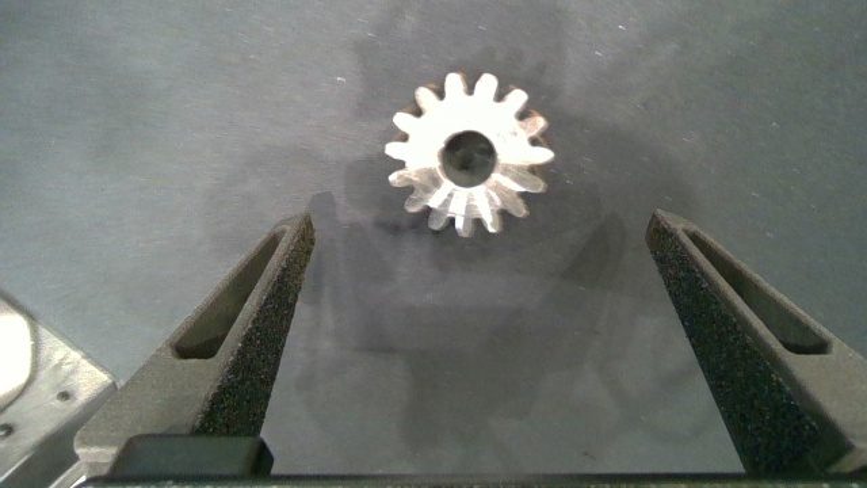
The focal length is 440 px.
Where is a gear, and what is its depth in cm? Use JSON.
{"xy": [468, 153], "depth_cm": 12.4}
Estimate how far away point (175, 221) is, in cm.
15.5
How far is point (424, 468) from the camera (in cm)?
19.0
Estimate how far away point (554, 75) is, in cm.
12.6
